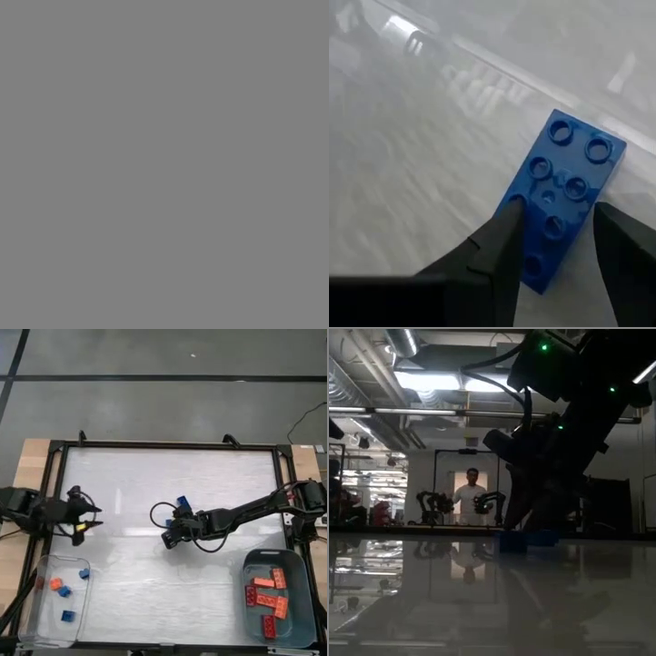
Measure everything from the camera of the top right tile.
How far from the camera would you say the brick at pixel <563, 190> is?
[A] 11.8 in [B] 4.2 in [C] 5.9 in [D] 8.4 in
[B]
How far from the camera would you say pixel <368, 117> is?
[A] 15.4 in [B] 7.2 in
[B]
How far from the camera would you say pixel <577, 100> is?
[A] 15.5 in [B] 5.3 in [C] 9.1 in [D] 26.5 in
[B]
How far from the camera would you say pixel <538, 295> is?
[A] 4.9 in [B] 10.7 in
[A]
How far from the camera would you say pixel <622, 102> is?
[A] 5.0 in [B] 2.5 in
[A]
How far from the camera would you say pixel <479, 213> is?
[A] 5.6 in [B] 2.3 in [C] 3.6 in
[A]
